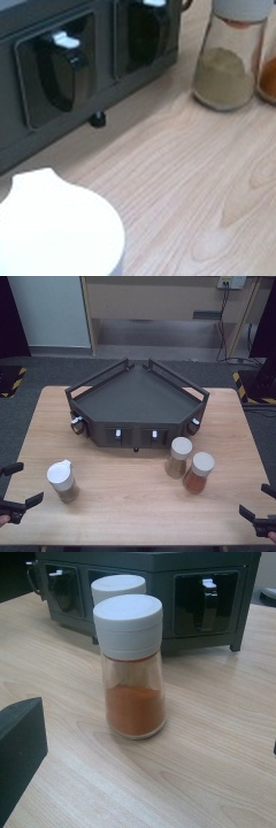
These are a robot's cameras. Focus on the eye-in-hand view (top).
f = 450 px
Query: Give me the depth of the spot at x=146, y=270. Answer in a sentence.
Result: The image puts the spot at x=146, y=270 at a depth of 344 millimeters.
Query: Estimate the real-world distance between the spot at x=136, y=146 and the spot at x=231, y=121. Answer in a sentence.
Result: As the crow flies, the spot at x=136, y=146 to the spot at x=231, y=121 is 123 millimeters.
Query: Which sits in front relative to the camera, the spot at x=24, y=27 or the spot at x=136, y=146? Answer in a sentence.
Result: The nearer to the camera, of the spot at x=24, y=27 and the spot at x=136, y=146, is the spot at x=24, y=27.
